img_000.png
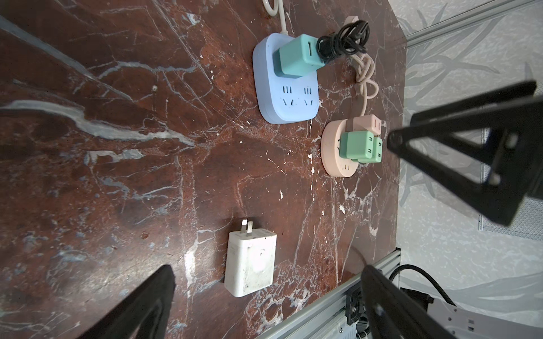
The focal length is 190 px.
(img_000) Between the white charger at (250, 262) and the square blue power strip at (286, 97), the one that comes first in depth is the white charger.
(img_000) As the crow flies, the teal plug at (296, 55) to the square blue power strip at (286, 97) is 5.0 centimeters.
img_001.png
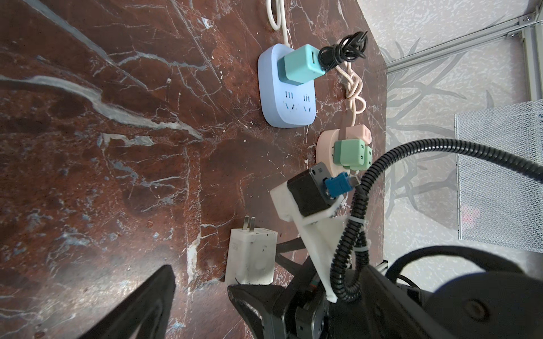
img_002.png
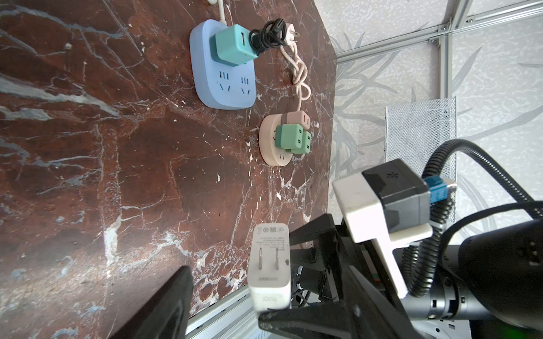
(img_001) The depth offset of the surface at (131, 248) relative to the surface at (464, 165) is -41.9 centimeters.
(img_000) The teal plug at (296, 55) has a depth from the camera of 19.5 centimeters.
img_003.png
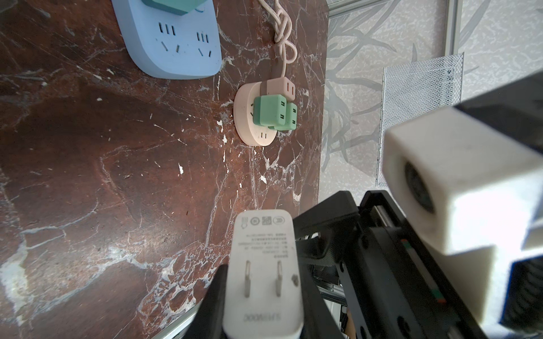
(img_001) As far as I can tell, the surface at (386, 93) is 74.3 centimeters from the camera.
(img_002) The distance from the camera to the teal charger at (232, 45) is 21.3 centimeters.
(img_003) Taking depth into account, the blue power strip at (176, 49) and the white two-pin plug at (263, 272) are 20.4 centimeters apart.
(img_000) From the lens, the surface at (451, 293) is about 59.9 centimeters away.
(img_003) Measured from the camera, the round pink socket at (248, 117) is 29.5 centimeters away.
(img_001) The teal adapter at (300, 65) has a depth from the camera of 21.6 centimeters.
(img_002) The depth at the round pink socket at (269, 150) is 36.5 centimeters.
